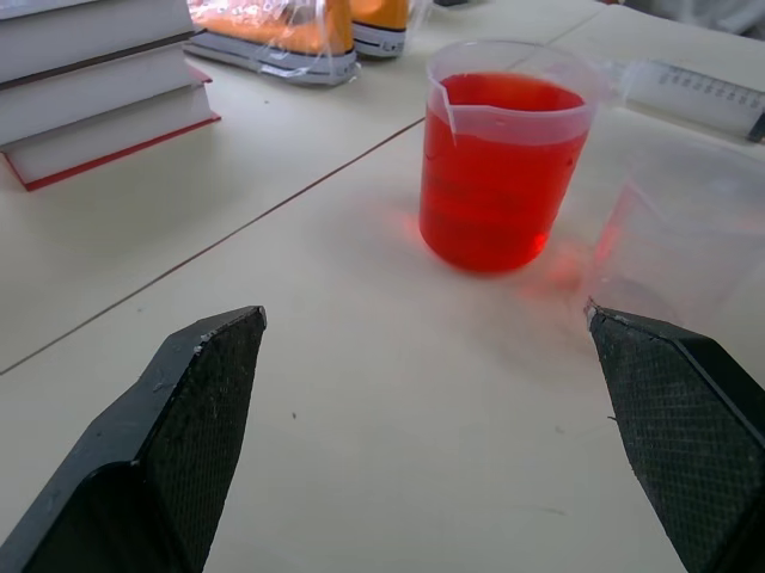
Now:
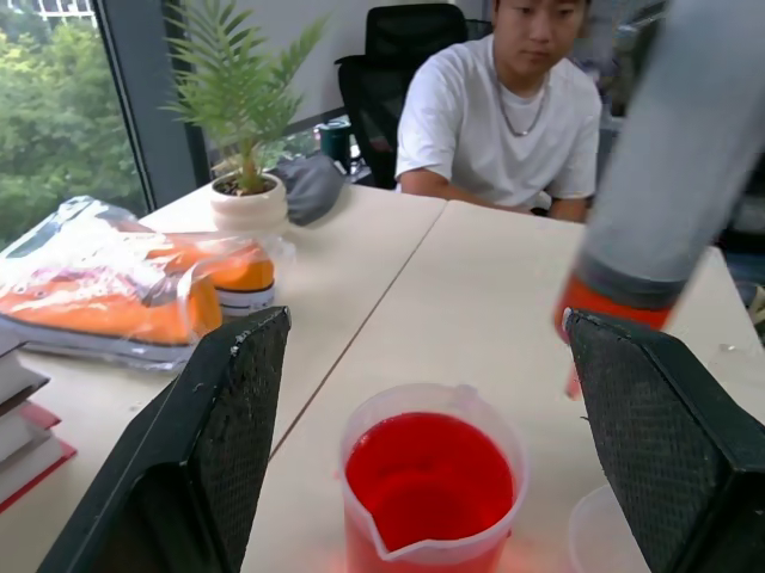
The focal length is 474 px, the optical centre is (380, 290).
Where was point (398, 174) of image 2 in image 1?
out of view
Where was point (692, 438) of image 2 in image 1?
on the gripper
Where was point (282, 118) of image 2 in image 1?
out of view
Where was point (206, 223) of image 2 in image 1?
out of view
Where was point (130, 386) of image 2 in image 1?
[268, 89]
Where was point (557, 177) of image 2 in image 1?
[764, 16]
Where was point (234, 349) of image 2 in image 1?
on the gripper
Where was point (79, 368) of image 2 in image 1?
[229, 73]
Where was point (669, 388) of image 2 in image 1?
on the gripper
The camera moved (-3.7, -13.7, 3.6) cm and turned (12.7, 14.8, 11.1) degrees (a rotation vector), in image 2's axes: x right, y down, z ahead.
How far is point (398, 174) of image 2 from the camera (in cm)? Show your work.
Same point in image 1: out of view, so can't triangulate
Depth by eye ≈ 97.0 cm
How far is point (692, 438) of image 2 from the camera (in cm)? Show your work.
Same point in image 1: it moves with the camera, so can't triangulate
Depth by eye ≈ 6.2 cm
